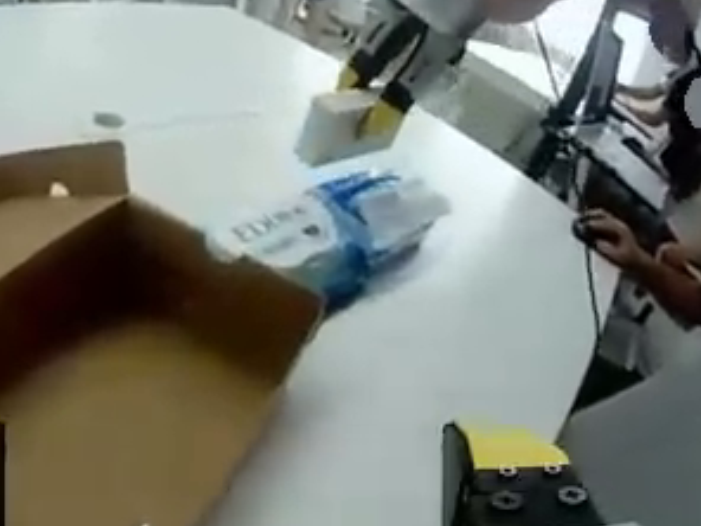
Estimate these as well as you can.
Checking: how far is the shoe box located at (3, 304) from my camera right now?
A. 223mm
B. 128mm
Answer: A. 223mm
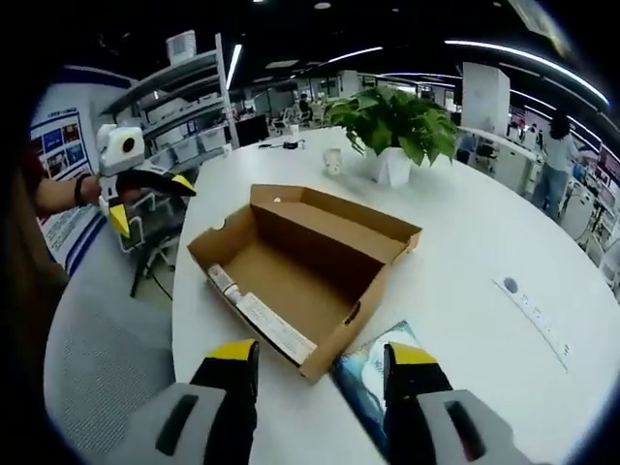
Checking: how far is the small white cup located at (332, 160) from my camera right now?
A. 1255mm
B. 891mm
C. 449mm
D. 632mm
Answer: D. 632mm
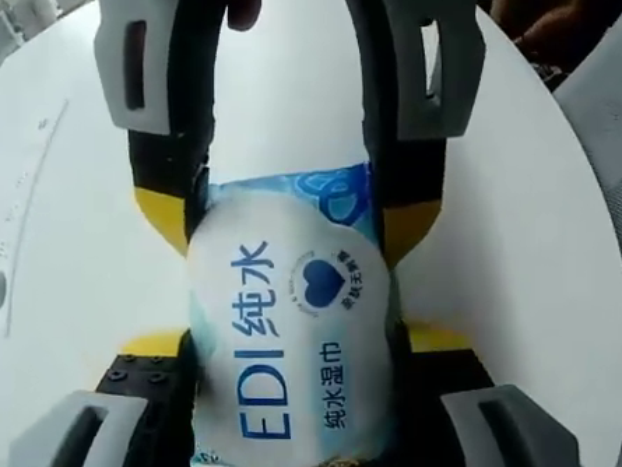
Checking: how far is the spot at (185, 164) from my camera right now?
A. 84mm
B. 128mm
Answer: A. 84mm
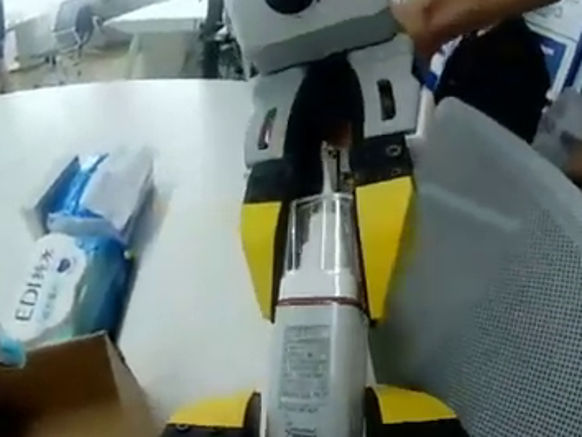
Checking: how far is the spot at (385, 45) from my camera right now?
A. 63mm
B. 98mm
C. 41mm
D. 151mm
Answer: D. 151mm
